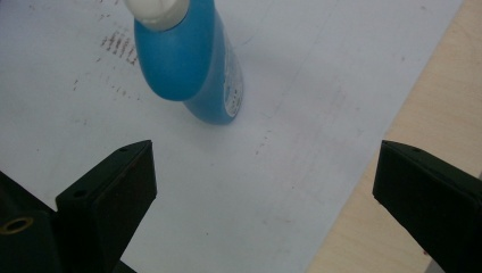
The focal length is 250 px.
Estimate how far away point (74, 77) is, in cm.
34.3
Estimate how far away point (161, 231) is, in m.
0.307
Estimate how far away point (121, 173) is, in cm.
7.2
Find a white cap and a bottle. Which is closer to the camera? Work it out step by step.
White cap: pixel (159, 14), depth: about 13.0 cm
Bottle: pixel (188, 60), depth: about 15.3 cm
Compare the depths: 13.0 < 15.3
Closer: white cap
